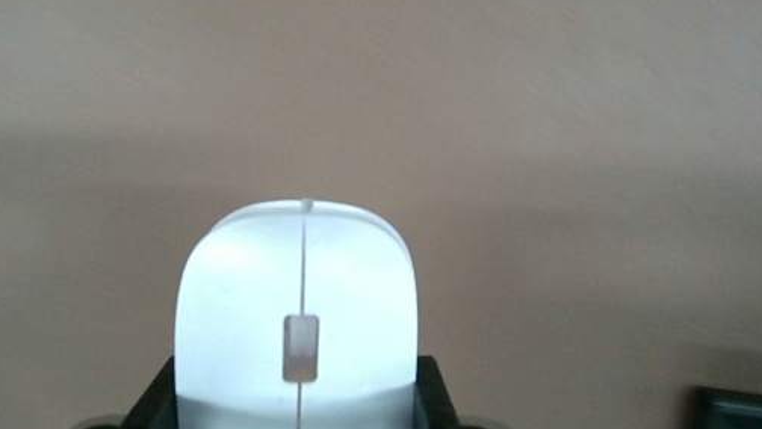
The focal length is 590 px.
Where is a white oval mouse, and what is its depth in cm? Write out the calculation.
Position in the image: (297, 313)
Edges: (176, 369), (415, 369)
Span in pixels = 415 − 176 = 239 px
Real span ≈ 5.3 cm
Depth = focal length × real span / span in pixels = 590 × 5.3 / 239 = 13.1 cm
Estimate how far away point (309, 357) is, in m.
0.129
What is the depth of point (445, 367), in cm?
26.6
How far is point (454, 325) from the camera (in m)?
0.264
